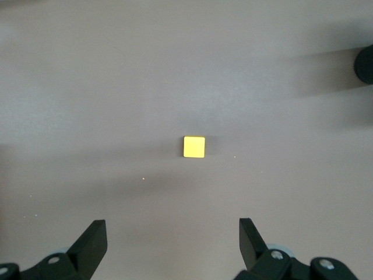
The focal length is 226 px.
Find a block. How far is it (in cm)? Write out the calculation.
Location: (194, 146)
Edge pixels: (183, 146), (205, 146)
Size in the image = 205 - 183 = 22 px
Real size ~ 5.3 cm
Depth = focal length * real size / size in the image = 226 * 5.3 / 22 = 54.4 cm
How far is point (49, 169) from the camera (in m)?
0.593
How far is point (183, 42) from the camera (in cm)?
55.5
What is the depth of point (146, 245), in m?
0.609
